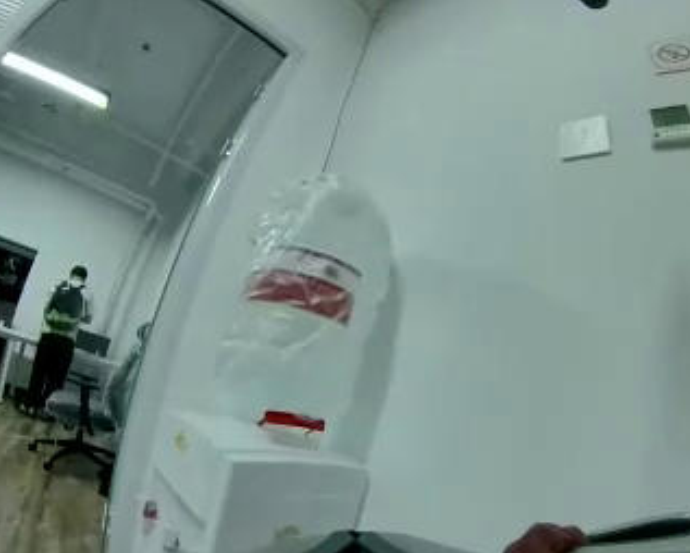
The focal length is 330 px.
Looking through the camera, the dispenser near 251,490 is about 34.1 centimetres away.
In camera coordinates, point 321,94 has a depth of 142.3 centimetres.
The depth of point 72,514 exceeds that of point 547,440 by 80.4 centimetres.
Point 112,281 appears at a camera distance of 378.2 centimetres.
